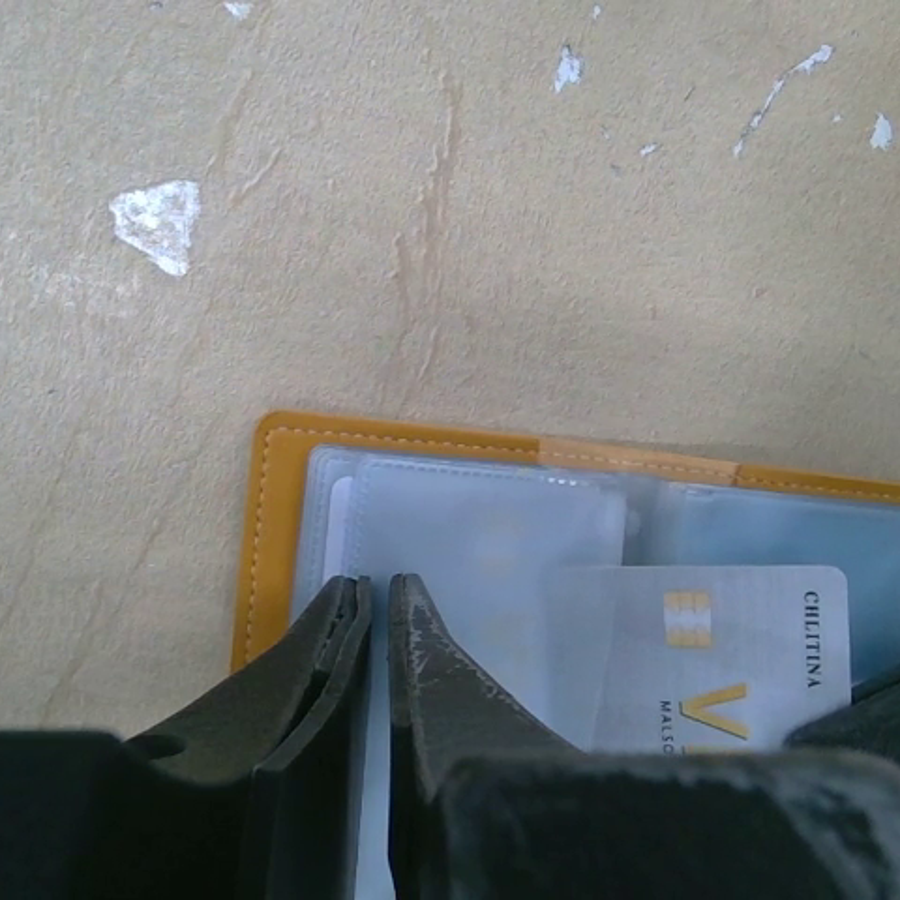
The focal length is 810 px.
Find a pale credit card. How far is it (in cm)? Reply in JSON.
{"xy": [726, 674], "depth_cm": 15.0}
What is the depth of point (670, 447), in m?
0.173
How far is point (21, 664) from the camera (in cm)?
15.8
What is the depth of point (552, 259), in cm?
16.3
